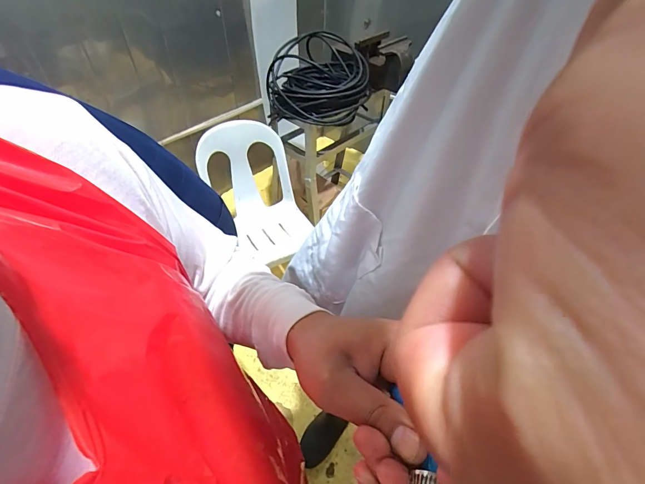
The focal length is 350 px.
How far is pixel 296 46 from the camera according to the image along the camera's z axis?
5.217 ft

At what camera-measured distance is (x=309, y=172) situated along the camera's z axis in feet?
5.168

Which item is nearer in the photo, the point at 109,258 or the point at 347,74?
the point at 109,258

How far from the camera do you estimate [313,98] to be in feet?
4.564

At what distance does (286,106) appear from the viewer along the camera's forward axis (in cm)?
140.9

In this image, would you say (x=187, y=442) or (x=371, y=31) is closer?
(x=187, y=442)

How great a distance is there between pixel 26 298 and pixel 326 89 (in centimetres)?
141.3

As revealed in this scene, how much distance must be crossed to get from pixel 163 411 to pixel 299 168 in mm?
1658

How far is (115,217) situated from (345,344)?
0.161 metres

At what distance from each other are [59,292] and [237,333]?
0.622 feet

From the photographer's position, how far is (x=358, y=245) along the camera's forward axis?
0.439 meters

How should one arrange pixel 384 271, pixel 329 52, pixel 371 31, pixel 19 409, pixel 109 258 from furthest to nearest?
1. pixel 371 31
2. pixel 329 52
3. pixel 384 271
4. pixel 109 258
5. pixel 19 409

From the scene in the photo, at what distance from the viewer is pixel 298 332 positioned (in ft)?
0.855

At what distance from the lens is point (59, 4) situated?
1.051m

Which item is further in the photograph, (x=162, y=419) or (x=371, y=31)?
(x=371, y=31)

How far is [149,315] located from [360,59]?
1573 mm

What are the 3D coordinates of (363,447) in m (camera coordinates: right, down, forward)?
(0.021, 0.104, 0.179)

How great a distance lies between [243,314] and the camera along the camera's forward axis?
1.073 ft

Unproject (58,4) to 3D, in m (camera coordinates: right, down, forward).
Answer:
(-0.789, -0.708, 1.050)

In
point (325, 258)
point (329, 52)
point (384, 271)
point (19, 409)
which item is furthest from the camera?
point (329, 52)

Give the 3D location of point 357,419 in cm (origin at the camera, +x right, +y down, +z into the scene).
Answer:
(1.9, 9.8, 19.4)

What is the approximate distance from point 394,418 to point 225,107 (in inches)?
73.15

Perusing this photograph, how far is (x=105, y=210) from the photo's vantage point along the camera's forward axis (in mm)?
209
